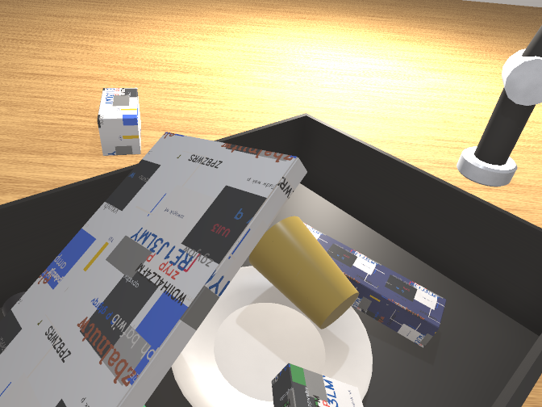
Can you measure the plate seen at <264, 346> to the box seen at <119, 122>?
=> Around 45.0 cm, point to point.
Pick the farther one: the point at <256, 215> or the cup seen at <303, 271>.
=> It's the cup seen at <303, 271>.
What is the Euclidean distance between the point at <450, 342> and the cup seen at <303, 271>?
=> ~20.0 cm
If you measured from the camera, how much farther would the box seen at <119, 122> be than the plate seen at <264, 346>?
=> I'd say 25.2 cm.
